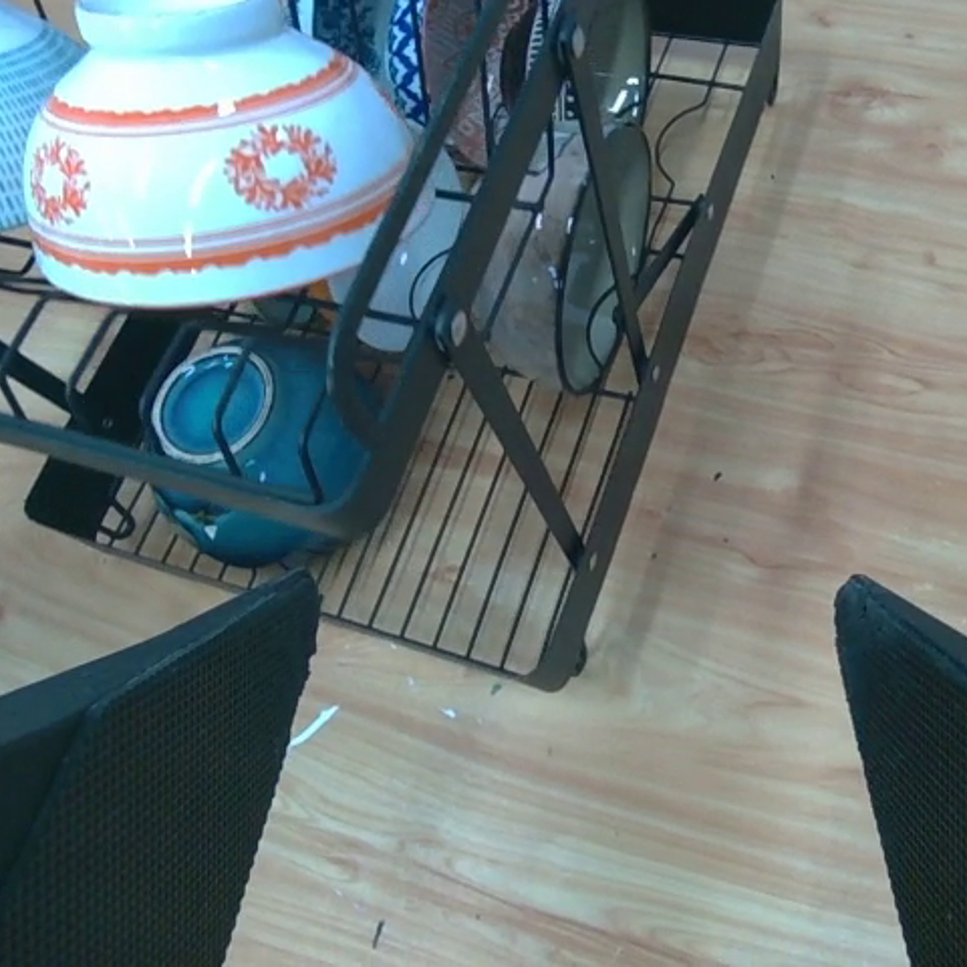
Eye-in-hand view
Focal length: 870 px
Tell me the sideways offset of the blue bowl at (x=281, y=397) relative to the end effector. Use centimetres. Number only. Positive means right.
-14.6
